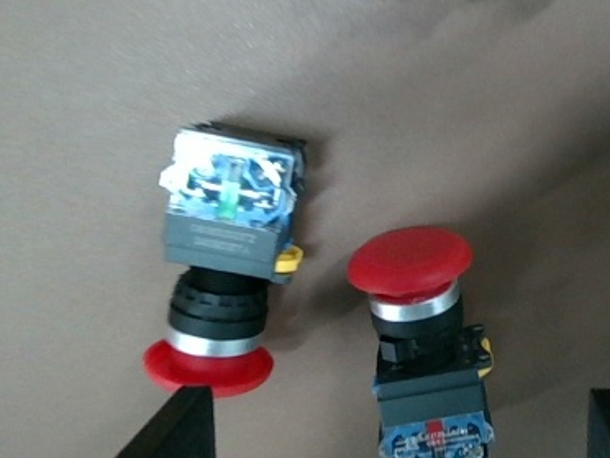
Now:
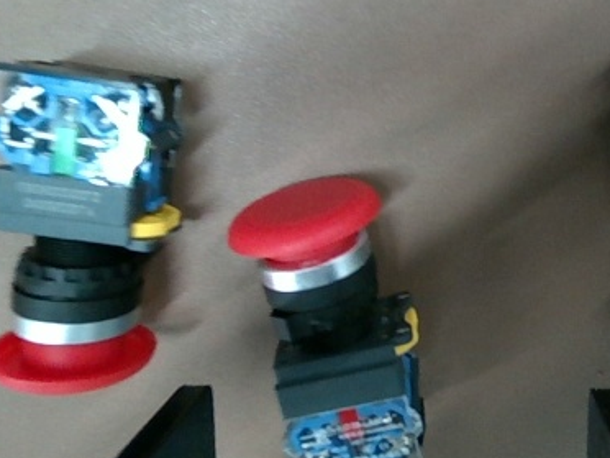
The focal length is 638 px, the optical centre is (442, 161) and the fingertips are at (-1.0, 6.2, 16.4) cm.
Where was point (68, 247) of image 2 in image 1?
[219, 276]
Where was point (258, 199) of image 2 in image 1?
[367, 242]
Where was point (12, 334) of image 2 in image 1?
[165, 342]
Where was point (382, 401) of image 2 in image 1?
[464, 415]
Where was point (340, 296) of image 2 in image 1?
[436, 328]
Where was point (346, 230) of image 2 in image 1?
[445, 276]
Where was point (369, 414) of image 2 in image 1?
[452, 425]
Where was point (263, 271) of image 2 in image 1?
[373, 302]
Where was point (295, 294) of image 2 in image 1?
[401, 324]
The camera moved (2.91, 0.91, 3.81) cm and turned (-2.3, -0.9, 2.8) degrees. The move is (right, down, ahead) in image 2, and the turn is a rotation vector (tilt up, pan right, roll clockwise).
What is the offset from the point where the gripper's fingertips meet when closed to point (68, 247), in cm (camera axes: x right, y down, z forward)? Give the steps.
In image 1: (219, 276)
Lens distortion: small
Corrected for the turn = (219, 276) rotated by (2.3, 0.9, -2.8) degrees = (237, 260)
Parallax in x = 237 - 68 = 169 px
Pixels from centre = 237 - 442 = -205 px
Depth = (focal length · move right - pixels from centre · move ahead) / parallax = (638 · 2.91 - (-205) · 3.81) / 169 = (1856.58 - (-781.05)) / 169 = 2637.63 / 169 = 15.6 cm
Right of the camera ≈ -9.3 cm
Down from the camera ≈ 2.1 cm
From the fingertips = (right, down, depth) - fingertips = (-9.3, 2.1, 15.6) - (-1.0, 6.2, 16.4) = (-8.3, -4.1, -0.8) cm
Is that point where the fingertips would close? no
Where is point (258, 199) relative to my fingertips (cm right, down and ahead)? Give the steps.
In image 1: (367, 242)
Lens distortion: small
Corrected for the turn = (367, 242) rotated by (2.3, 0.9, -2.8) degrees = (381, 219)
Parallax in x = 381 - 258 = 123 px
Pixels from centre = 381 - 442 = -61 px
Depth = (focal length · move right - pixels from centre · move ahead) / parallax = (638 · 2.91 - (-61) · 3.81) / 123 = (1856.58 - (-232.41)) / 123 = 2088.99 / 123 = 17.0 cm
Right of the camera = (x - centre x) · depth / focal length = (258 - 442) · 17.0 / 638 = -4.9 cm
Down from the camera = (y - centre y) · depth / focal length = (199 - 161) · 17.0 / 638 = 1.0 cm
From the fingertips = (right, down, depth) - fingertips = (-4.9, 1.0, 17.0) - (-1.0, 6.2, 16.4) = (-3.9, -5.2, 0.6) cm
Is that point where the fingertips would close? no
